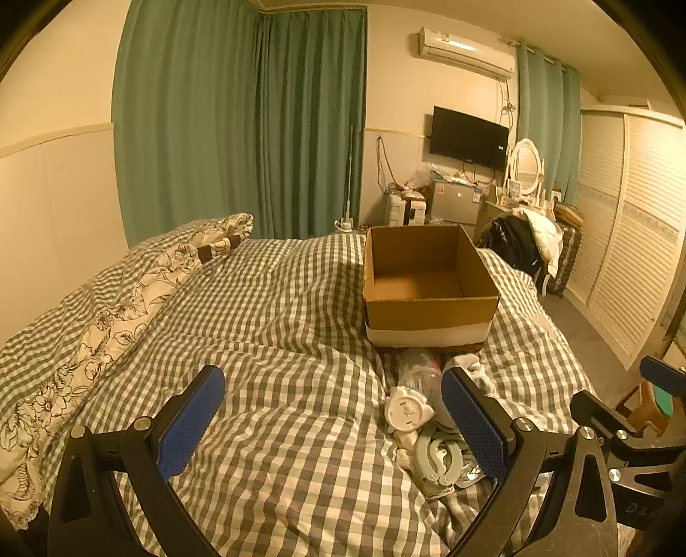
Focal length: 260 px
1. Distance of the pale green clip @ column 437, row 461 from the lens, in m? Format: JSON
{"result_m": 0.197}
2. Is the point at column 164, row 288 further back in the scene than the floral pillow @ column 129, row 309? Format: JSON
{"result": true}
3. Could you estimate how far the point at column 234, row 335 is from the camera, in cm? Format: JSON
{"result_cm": 46.6}
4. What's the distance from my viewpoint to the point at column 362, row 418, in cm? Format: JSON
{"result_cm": 25.4}
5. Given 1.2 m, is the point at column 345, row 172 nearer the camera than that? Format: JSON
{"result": false}
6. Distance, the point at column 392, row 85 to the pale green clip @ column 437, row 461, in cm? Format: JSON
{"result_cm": 244.6}
